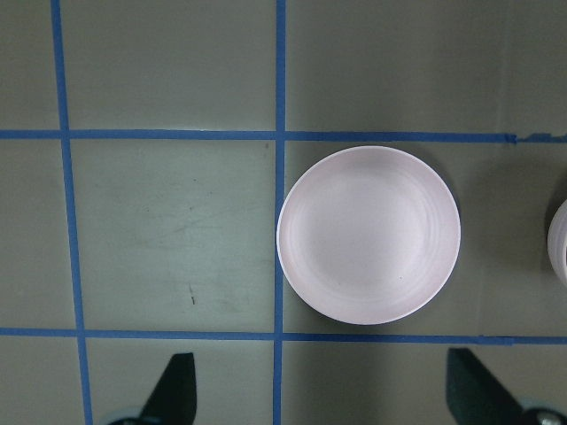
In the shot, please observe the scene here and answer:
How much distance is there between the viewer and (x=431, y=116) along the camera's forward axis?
1.476 ft

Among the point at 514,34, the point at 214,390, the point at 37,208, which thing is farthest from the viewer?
the point at 214,390

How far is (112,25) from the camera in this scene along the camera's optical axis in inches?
17.28

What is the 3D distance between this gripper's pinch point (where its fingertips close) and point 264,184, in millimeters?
321

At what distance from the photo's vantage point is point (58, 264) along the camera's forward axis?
1.602ft

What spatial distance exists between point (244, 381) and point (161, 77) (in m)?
0.374

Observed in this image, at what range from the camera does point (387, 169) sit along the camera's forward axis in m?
0.453

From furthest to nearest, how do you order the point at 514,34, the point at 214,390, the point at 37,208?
the point at 214,390
the point at 37,208
the point at 514,34

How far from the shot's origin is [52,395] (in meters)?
0.520

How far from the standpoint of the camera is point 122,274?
19.25 inches

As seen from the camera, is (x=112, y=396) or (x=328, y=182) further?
(x=112, y=396)

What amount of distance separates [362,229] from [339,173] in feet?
0.234

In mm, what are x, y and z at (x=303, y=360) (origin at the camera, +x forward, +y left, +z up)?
(505, -20, -184)

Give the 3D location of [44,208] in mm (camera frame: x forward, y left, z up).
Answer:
(476, 282, 4)

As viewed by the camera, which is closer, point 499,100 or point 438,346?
point 499,100

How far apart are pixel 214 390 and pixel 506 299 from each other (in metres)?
0.372

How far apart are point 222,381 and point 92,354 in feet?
0.542

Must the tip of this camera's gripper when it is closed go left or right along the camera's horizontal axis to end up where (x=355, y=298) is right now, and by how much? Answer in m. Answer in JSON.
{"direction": "right", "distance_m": 0.068}

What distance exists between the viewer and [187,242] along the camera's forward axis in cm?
48.0

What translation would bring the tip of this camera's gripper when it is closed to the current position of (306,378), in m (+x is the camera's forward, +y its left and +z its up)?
(0.349, -0.011, -0.149)

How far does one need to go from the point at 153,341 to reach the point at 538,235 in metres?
0.473

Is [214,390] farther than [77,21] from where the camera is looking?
Yes

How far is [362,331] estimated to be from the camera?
49.7 cm

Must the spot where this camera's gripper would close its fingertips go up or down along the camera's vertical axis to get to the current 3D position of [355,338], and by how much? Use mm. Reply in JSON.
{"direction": "down", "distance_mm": 96}

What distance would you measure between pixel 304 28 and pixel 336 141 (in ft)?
0.406

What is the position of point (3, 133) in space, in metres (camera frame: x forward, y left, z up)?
(0.462, 0.322, 0.089)

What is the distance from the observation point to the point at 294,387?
512 mm
